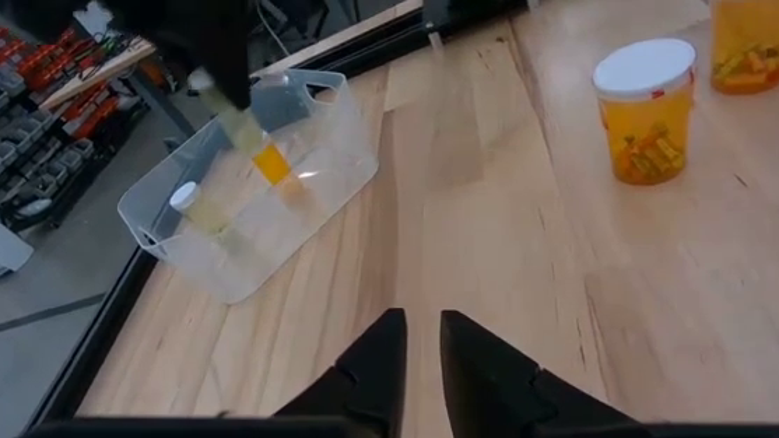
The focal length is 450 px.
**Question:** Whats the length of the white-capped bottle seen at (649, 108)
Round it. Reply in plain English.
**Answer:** around 0.08 meters

